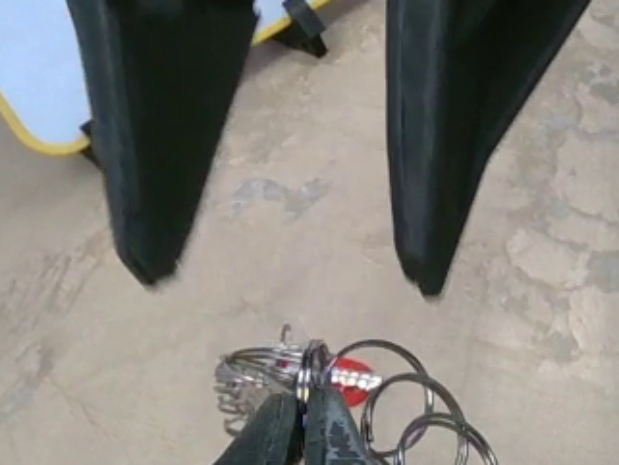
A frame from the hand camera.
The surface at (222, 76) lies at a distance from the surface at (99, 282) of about 11.6 inches.
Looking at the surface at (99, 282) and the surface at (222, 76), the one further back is the surface at (99, 282).
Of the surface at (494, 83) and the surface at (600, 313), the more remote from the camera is the surface at (600, 313).
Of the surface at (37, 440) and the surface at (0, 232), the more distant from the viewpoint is the surface at (0, 232).
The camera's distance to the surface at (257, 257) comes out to 16.5 inches.
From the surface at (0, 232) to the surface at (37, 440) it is 6.9 inches.
